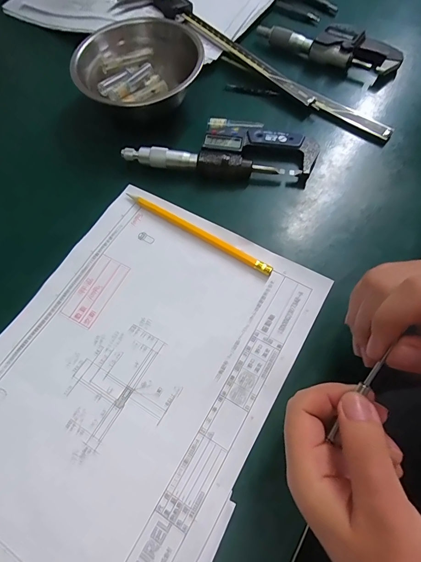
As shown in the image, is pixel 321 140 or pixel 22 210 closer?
pixel 321 140

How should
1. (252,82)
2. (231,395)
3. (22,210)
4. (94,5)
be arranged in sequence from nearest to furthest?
1. (231,395)
2. (252,82)
3. (94,5)
4. (22,210)

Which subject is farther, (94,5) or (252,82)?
(94,5)

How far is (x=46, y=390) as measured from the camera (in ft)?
0.831

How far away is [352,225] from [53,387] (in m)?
0.278

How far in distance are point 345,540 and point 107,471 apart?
0.497 ft

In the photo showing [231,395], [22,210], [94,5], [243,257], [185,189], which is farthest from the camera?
[22,210]

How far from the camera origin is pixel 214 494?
8.70 inches

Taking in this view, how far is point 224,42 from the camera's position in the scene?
0.377 m

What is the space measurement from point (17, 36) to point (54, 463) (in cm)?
50.3

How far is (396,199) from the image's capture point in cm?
30.7

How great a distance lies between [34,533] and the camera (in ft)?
0.716

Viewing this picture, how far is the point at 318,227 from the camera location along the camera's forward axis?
0.985 feet

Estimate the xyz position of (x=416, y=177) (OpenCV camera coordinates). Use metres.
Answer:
(0.192, -0.096, 0.317)

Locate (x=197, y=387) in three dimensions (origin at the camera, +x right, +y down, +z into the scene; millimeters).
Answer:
(-10, 79, 252)

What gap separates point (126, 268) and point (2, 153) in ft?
1.216

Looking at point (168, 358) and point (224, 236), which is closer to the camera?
point (168, 358)

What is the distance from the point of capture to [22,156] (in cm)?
51.8

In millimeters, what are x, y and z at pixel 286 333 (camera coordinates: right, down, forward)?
(59, 41, 263)

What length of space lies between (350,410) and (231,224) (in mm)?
182

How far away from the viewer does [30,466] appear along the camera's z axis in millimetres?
232

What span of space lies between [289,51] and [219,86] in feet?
0.302

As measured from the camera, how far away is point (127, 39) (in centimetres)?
34.1
